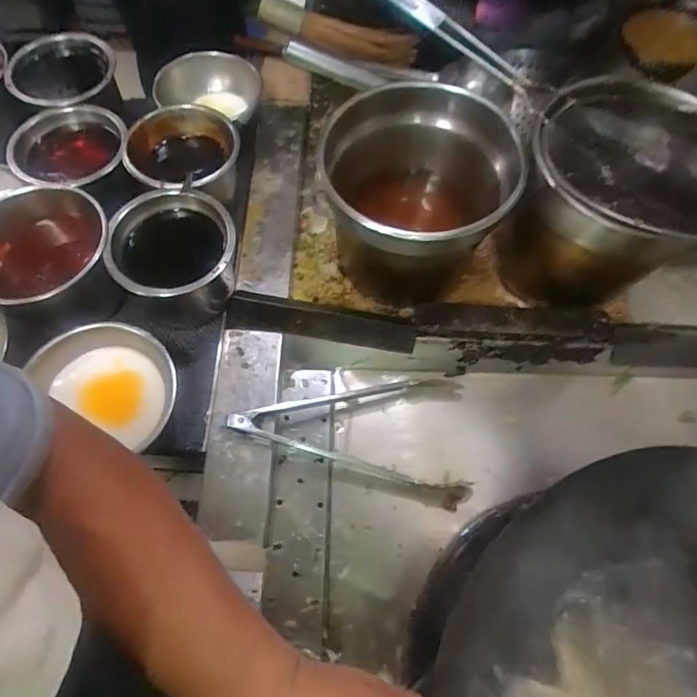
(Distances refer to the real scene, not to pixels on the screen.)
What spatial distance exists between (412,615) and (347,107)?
0.58 metres

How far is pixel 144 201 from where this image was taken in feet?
2.00

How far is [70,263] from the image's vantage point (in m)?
0.65

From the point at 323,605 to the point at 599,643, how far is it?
10.39 inches

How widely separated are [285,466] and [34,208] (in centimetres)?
47.9

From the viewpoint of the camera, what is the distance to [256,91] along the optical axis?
2.712 ft

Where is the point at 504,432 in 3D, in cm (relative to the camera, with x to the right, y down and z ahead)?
(19.3, 10.4, 64.8)

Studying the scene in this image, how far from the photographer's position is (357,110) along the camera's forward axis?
584 mm

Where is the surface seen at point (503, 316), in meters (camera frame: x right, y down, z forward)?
(0.201, -0.044, 0.666)

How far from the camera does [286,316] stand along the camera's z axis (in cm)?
64.9

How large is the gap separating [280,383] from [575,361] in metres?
0.39

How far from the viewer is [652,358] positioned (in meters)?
0.69

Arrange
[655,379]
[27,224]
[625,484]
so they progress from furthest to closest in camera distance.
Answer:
[655,379] > [27,224] > [625,484]

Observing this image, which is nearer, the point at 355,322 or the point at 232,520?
the point at 232,520

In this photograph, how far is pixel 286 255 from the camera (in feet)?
2.27

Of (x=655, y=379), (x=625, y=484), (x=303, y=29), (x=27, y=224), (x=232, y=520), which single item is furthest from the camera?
(x=303, y=29)

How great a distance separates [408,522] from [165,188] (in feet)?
1.70

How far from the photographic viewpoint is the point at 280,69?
906 millimetres

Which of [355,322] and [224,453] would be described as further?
[355,322]

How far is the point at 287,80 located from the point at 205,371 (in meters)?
0.62

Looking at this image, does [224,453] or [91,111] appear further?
[91,111]

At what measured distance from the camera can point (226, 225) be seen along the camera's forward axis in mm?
620

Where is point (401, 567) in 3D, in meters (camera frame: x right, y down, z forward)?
(0.057, 0.245, 0.581)
